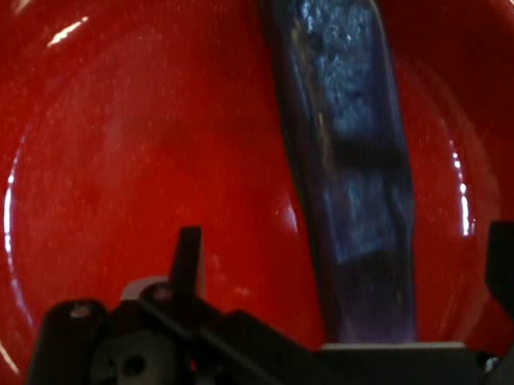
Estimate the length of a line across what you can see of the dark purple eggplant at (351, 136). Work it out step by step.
Actual size ~ 4.2 cm
Opposite edges: (287, 149), (402, 127)
Size in pixels = sqrt((402 - 287)**2 + (149 - 127)**2) = 117 px
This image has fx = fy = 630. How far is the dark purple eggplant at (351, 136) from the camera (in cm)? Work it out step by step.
Depth = focal length * actual size / size in pixels = 630 * 4.2 / 117 = 22.6 cm
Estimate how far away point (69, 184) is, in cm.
24.7
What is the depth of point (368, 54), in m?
0.227
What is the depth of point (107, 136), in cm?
24.9
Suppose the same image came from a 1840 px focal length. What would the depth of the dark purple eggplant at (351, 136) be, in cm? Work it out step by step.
Depth = focal length * actual size / size in pixels = 1840 * 4.2 / 117 = 66.1 cm
